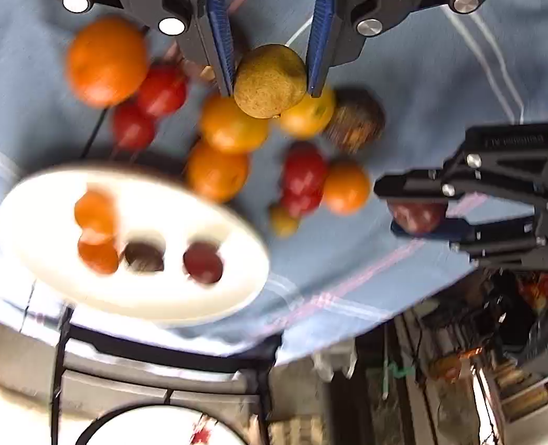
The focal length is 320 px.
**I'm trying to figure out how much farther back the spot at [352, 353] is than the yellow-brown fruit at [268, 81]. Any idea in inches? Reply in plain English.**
Approximately 46.6 inches.

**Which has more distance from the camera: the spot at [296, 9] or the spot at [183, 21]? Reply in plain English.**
The spot at [296, 9], I'd say.

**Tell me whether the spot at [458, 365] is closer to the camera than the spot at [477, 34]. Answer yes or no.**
No.

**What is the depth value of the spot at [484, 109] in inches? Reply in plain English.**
Roughly 8.2 inches from the viewpoint.

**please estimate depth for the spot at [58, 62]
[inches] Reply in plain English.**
It's roughly 5.5 inches from the lens.

